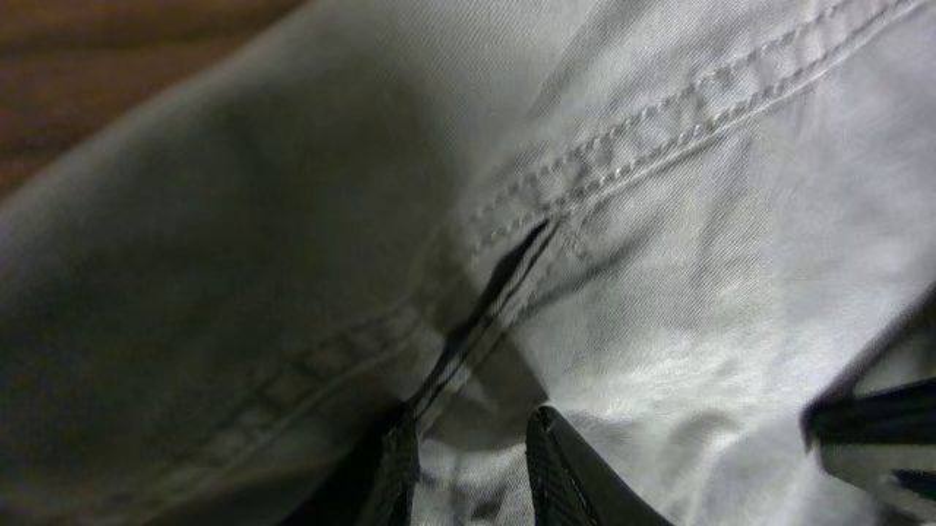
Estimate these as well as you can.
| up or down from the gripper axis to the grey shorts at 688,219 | Up |
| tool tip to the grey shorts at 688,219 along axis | 3.3 centimetres |
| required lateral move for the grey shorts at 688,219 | Right |
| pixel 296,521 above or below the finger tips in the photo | Below |
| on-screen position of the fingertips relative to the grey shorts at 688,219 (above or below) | Below |
